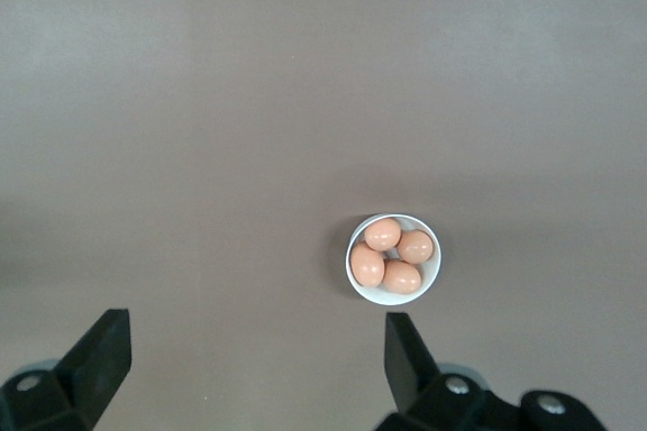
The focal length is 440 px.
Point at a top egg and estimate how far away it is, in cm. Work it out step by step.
Position in the image: (383, 234)
Edge pixels: (366, 242), (399, 227)
Apparent span = √((399 - 366)² + (242 - 227)²) = 36 px
Physical span ≈ 4.5 cm
Depth = focal length · physical span / apparent span = 440 · 4.5 / 36 = 55.0 cm
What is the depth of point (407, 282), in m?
0.528
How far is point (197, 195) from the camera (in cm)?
55.6
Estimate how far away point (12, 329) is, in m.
0.577
